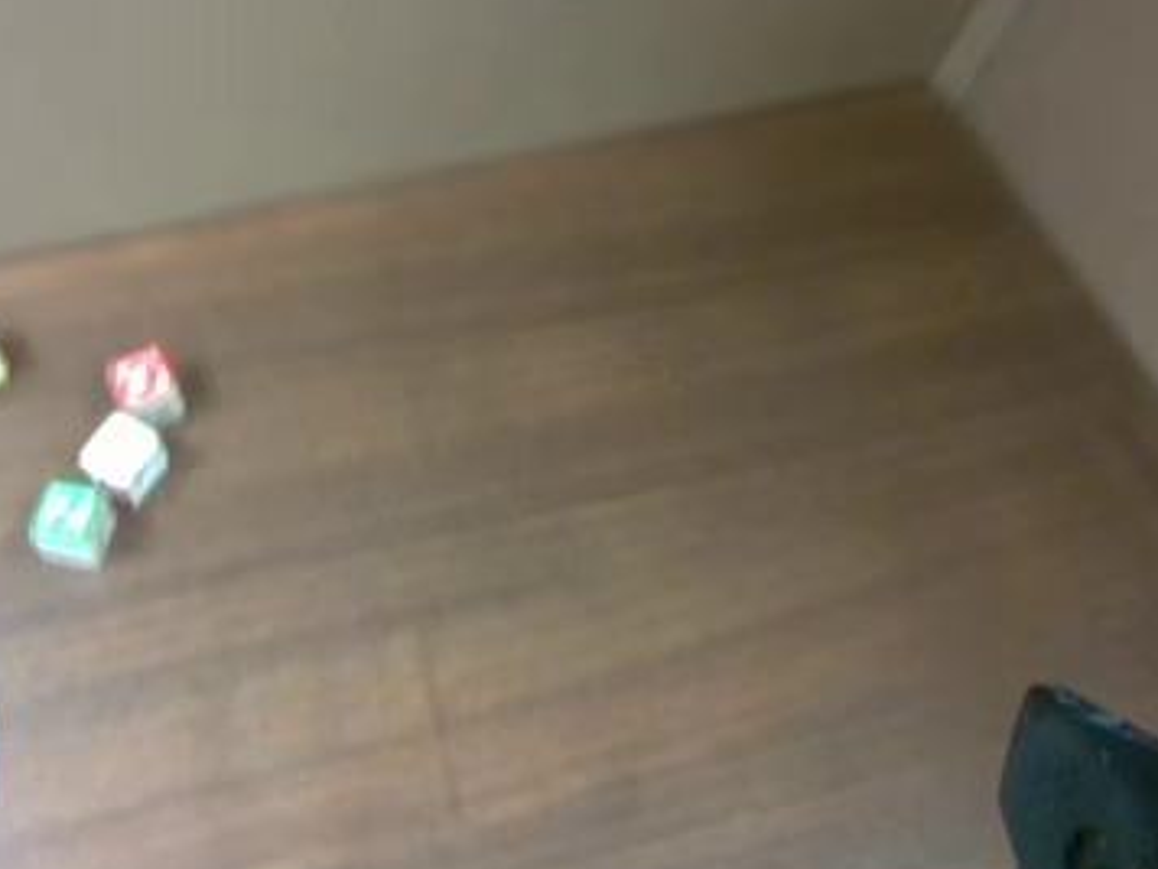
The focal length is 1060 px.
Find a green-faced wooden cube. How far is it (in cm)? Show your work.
Position in the image: (69, 519)
Opposite edges: (33, 512), (112, 532)
Size in the image = √((112 - 33)² + (532 - 512)²) = 81 px
Real size ≈ 3.9 cm
Depth = focal length · real size / size in the image = 1060 · 3.9 / 81 = 51.0 cm
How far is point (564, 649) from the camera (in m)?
0.539
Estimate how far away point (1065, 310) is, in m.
0.684
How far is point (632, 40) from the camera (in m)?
0.656
